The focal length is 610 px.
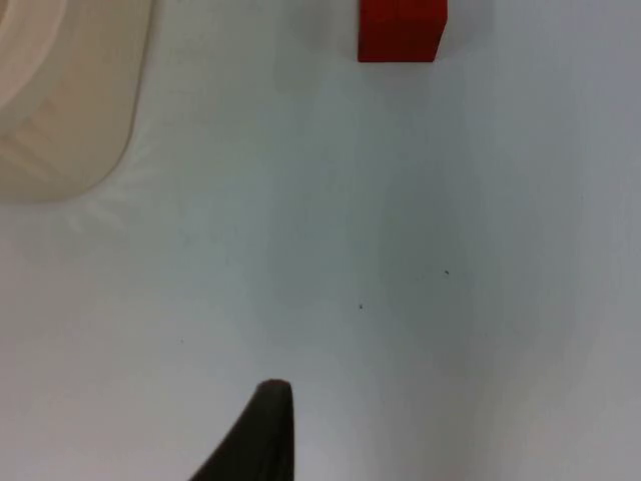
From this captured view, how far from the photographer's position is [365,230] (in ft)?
1.248

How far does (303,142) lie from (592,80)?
0.188m

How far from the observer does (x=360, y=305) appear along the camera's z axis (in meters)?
0.371

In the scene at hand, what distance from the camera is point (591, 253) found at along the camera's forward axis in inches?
14.63

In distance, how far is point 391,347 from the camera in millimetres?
366

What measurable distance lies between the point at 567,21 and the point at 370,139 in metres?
0.152

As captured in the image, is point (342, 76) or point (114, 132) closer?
point (114, 132)

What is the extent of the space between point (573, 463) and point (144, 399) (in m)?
0.250

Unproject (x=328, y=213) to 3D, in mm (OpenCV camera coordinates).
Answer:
(5, -28, 384)

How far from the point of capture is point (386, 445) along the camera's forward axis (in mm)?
355

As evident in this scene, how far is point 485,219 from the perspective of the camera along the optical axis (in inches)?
14.90

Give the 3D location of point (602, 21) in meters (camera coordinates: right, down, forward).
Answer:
(0.184, -0.154, 0.402)

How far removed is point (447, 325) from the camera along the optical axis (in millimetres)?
367

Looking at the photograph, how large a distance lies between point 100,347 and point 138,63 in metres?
0.183

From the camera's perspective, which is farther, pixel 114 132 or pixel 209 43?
pixel 209 43

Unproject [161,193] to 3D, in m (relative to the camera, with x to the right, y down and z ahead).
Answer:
(-0.101, -0.041, 0.391)

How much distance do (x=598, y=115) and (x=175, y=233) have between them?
277 mm

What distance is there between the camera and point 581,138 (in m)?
0.386

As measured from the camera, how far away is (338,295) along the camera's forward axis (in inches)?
14.69

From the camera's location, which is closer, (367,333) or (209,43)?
(367,333)

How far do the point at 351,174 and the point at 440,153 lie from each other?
5.8cm
